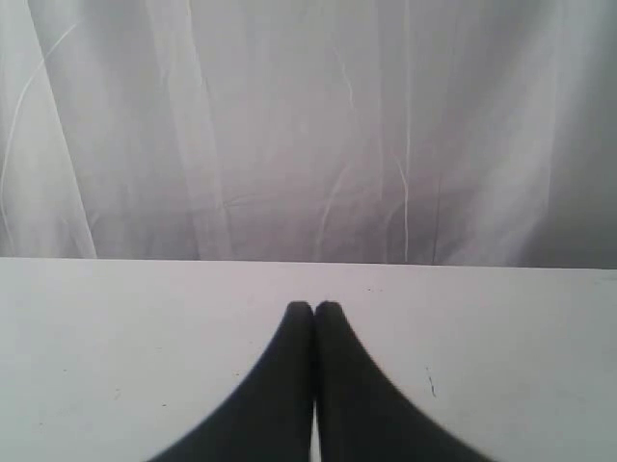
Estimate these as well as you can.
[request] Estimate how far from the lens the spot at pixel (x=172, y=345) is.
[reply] It's about 0.58m away.
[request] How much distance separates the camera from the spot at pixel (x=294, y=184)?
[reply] Somewhere near 0.78m.
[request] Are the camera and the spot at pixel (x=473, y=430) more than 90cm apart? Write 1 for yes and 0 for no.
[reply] 0
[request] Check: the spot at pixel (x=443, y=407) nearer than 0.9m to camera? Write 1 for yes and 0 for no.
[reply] 1
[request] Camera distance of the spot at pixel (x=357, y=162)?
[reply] Approximately 0.75m.
